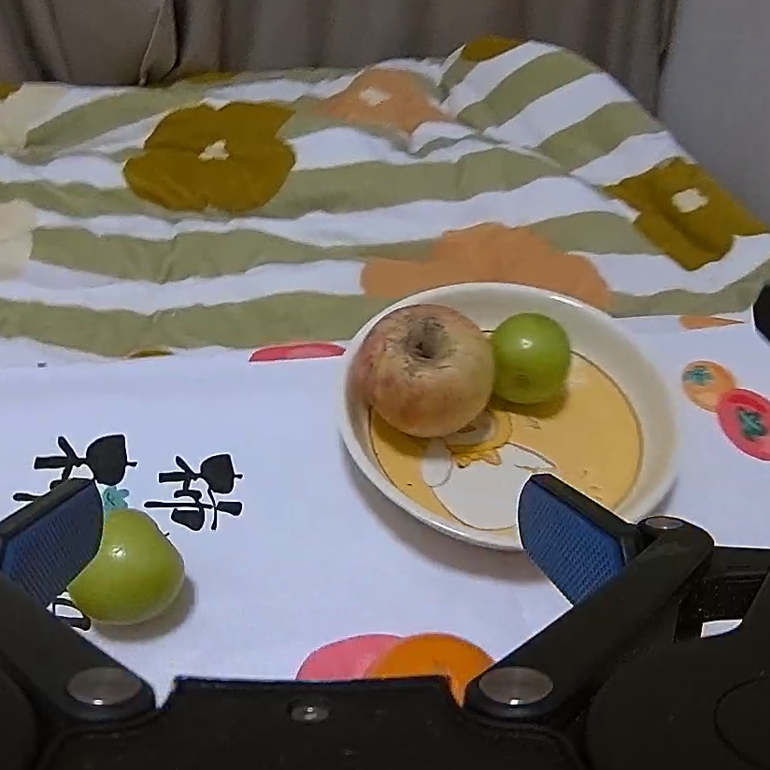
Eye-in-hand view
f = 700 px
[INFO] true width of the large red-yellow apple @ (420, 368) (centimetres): 7
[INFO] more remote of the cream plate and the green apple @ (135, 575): cream plate
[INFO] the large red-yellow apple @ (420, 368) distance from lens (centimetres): 35
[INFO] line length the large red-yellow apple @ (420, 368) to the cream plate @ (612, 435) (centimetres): 13
